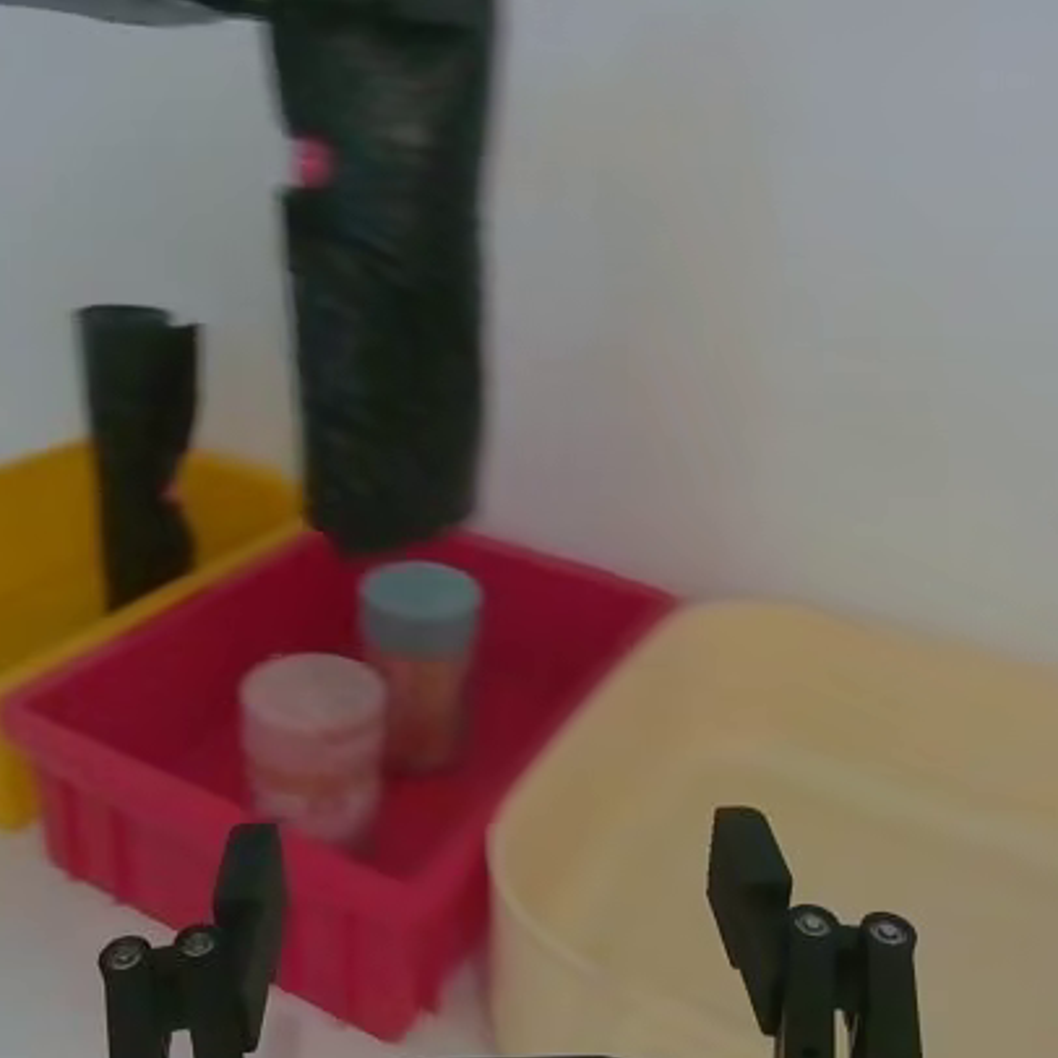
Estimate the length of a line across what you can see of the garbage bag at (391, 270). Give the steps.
Actual size ≈ 4.7 cm
Opposite edges: (289, 275), (479, 267)
Size in pixels = sqrt((479 - 289)^2 + (275 - 267)^2) = 190 px
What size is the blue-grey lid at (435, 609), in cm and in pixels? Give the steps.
Actual size ≈ 4.8 cm
Opposite edges: (363, 609), (480, 609)
Size in pixels = 480 - 363 = 117 px
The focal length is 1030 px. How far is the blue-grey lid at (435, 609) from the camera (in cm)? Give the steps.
Depth = focal length * actual size / size in pixels = 1030 * 4.8 / 117 = 42.3 cm
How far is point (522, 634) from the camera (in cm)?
51.0
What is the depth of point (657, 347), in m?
0.455
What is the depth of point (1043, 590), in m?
0.413
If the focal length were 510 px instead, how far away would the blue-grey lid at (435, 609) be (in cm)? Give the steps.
Depth = focal length * actual size / size in pixels = 510 * 4.8 / 117 = 20.9 cm
